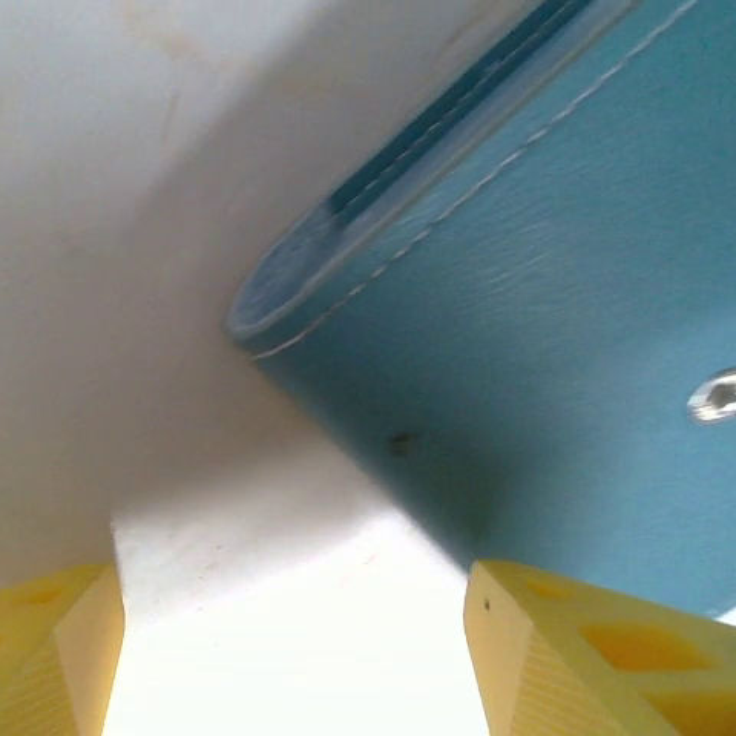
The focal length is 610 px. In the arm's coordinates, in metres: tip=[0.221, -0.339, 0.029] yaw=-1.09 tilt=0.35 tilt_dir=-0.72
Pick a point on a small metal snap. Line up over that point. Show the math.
Small metal snap: pixel (722, 397)
Spot straight below the gripper: (271, 551)
Gap right in the image: about 0.057 m
Gap up in the image: about 0.031 m
Image right, in the arm's axes = (cos(yaw), sin(yaw)) = (cos(-1.09), sin(-1.09)) = (0.462, -0.887)
Image up, in the arm's axes = (-sin(yaw), cos(yaw)) = (0.887, 0.462)
Move = gap right * image right + gap up * image up = 0.057 * (0.462, -0.887) + 0.031 * (0.887, 0.462) = (0.054, -0.036) m
New position = tip + move = (0.221, -0.339) + (0.054, -0.036) = (0.275, -0.375) m
Length of the move = sqrt(0.054^2 + (-0.036)^2) = 0.065 m
Lined up already (within 0.02 m)? 0.065 >= 0.02, so no
